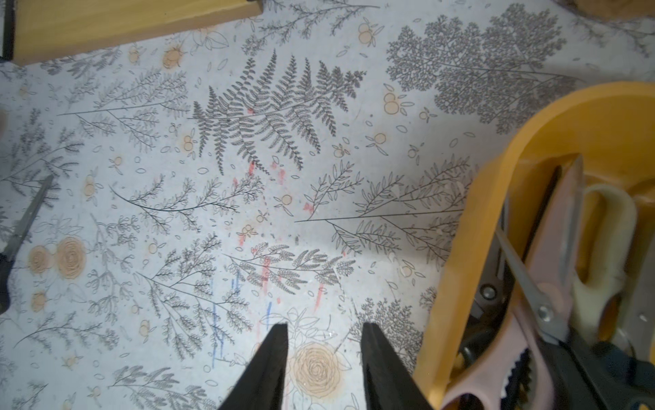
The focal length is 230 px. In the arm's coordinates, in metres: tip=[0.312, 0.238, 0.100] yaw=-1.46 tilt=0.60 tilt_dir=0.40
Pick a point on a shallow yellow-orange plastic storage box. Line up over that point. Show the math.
Shallow yellow-orange plastic storage box: at (594, 131)
Where the gripper would land: (346, 287)
Error right in the picture ≈ 0.135 m
Error up in the picture ≈ 0.089 m
Picture right, in the arm's axes = (cos(yaw), sin(yaw)) = (cos(-1.46), sin(-1.46)) = (0.111, -0.994)
Picture up, in the arm's axes = (-sin(yaw), cos(yaw)) = (0.994, 0.111)
Move = error right × picture right + error up × picture up = 0.135 × (0.111, -0.994) + 0.089 × (0.994, 0.111) = (0.103, -0.124) m
Goal = tip + move = (0.312, 0.238) + (0.103, -0.124) = (0.415, 0.114) m
Distance to move = √(0.103² + (-0.124)²) = 0.161 m
Lined up before moving (within 0.02 m)? 0.161 ≥ 0.02, so no
